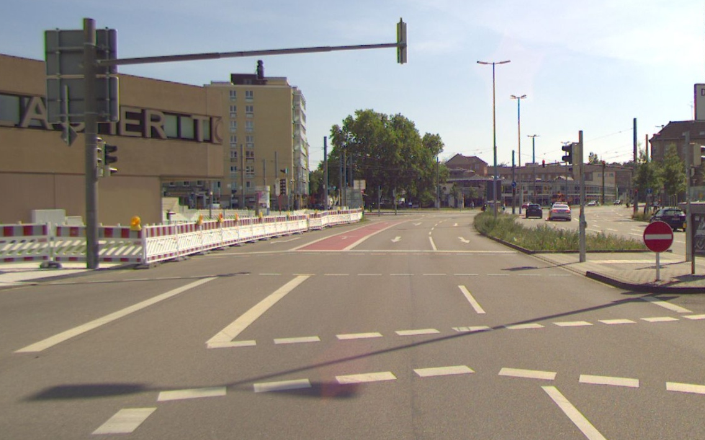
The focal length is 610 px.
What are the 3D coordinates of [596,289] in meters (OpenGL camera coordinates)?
(4.24, -1.18, -10.18)

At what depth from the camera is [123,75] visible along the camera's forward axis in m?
31.2

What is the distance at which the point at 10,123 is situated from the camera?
28.0 m

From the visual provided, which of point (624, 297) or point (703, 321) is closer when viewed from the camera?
point (703, 321)

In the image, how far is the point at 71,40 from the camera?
682 inches

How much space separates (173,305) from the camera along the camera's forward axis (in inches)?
355

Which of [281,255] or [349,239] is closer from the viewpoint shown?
[281,255]

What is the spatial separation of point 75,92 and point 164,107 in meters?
16.2

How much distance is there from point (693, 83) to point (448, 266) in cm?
637

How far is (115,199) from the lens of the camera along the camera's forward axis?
3108 centimetres

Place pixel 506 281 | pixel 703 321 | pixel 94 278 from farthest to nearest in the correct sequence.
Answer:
pixel 94 278
pixel 506 281
pixel 703 321

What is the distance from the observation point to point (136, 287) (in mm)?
11011

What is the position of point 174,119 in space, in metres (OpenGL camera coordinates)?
(-9.02, 5.03, -33.45)

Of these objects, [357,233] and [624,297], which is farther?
[357,233]

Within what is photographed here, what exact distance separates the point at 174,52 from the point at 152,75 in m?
16.6

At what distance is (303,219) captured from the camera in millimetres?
38580

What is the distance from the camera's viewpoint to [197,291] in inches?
402

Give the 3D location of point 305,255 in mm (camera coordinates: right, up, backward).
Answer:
(-1152, -891, -16399)

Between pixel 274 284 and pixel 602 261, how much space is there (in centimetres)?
806

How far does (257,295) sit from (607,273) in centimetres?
665

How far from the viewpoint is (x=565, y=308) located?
8.09 metres

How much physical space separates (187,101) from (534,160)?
145 ft

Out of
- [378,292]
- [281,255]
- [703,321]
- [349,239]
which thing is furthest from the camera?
[349,239]
